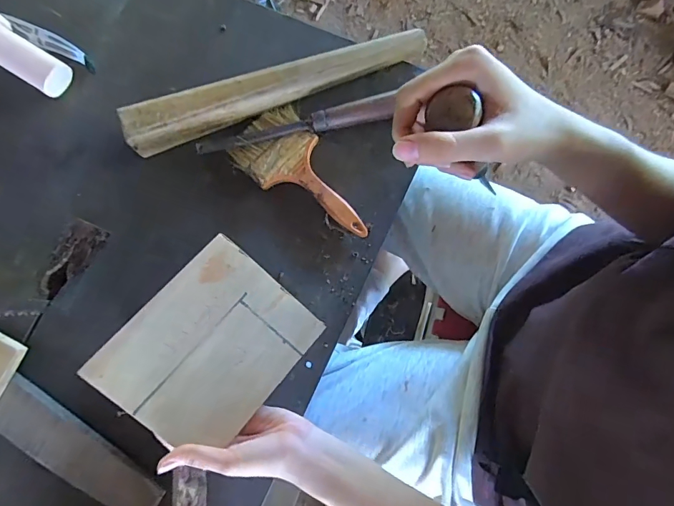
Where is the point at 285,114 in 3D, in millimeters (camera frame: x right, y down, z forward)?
(-62, -166, 487)

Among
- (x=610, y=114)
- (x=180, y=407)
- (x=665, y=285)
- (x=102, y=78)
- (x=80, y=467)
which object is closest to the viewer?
(x=665, y=285)

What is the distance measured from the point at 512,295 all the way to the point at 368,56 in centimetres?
31.5

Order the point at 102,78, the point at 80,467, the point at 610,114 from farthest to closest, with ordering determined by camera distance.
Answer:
the point at 610,114, the point at 102,78, the point at 80,467

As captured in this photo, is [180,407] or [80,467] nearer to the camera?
[180,407]

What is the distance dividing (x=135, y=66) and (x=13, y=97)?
0.151m

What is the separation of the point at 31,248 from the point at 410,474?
0.505 m

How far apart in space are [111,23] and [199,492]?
0.580 m

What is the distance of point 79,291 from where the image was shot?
471mm

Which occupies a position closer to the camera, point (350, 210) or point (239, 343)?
point (239, 343)

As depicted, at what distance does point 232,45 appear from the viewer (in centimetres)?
52.5

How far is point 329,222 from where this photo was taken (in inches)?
18.43

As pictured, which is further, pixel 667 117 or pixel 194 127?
pixel 667 117

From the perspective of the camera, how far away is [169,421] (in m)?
0.366

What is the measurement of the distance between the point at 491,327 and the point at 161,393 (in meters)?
0.334

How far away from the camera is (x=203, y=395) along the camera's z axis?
1.242ft

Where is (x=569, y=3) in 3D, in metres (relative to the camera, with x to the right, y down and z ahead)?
(0.800, -0.858, 1.385)

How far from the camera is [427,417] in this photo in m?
0.433

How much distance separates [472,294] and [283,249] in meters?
0.241

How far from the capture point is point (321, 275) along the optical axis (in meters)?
0.462

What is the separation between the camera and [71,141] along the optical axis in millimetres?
509

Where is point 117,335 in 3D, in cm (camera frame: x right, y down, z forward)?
(-20.3, 7.6, 37.6)

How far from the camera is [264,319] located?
1.325 ft
